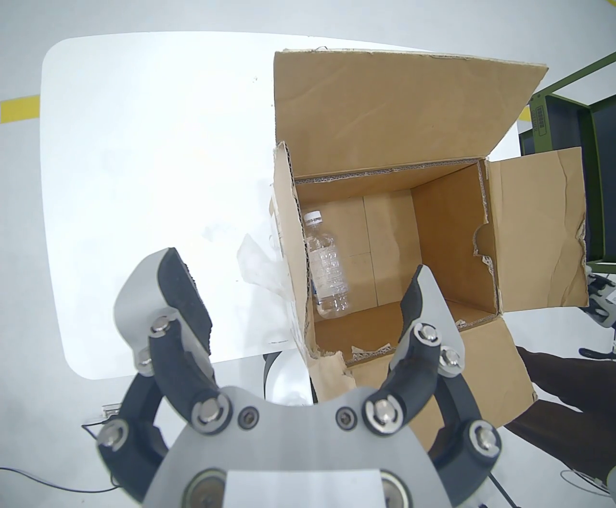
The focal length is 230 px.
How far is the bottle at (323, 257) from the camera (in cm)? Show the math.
Actual size ~ 19.0 cm
Endpoints: (313, 211), (336, 317)
Size in the image = sqrt((336 - 313)**2 + (317 - 211)**2) = 108 px
Distance from the camera = focal length * actual size / size in the image = 230 * 19.0 / 108 = 40.5 cm
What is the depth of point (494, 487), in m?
1.32
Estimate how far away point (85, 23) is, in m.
0.84
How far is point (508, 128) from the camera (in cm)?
27.5
